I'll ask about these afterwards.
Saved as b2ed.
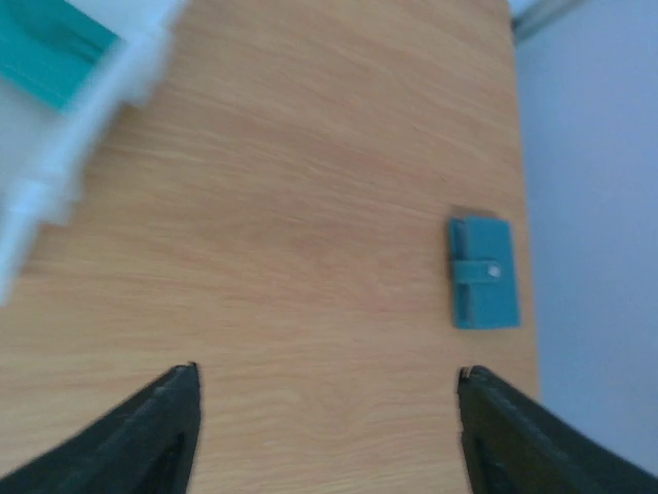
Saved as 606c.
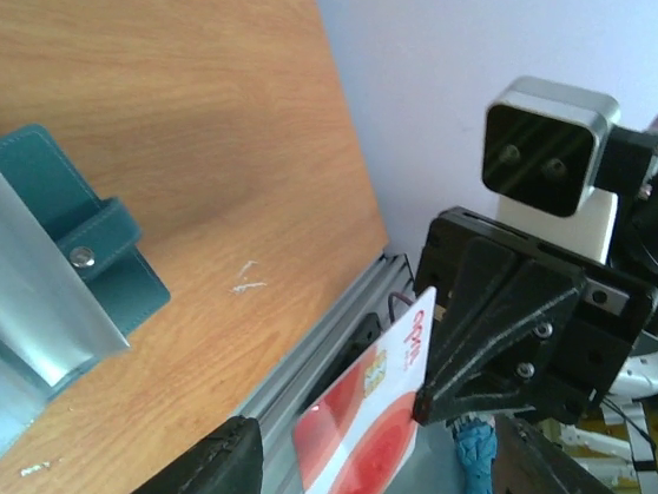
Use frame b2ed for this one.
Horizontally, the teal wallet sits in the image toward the right.
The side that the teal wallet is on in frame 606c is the left.
